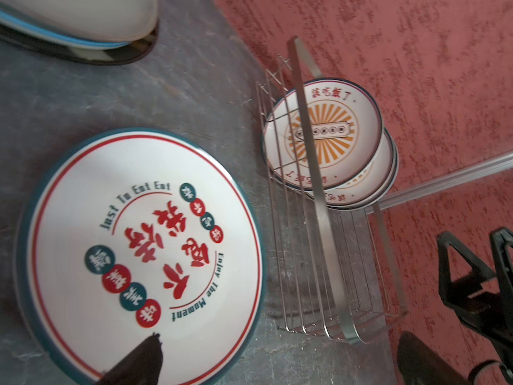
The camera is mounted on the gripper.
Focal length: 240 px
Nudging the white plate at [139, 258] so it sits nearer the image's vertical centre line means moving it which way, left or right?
right
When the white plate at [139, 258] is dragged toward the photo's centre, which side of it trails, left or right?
left
